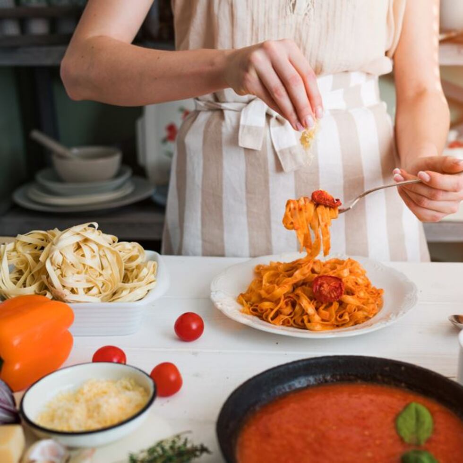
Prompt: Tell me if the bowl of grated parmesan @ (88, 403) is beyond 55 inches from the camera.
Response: No.

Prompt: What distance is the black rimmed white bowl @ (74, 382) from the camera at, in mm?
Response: 1039 millimetres.

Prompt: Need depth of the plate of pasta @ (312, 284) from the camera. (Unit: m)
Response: 1.287 metres.

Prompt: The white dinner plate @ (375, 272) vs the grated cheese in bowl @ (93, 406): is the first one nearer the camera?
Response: No.

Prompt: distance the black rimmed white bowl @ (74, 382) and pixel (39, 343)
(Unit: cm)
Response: 8.7 centimetres.

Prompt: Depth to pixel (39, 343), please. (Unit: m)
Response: 1.103 metres.

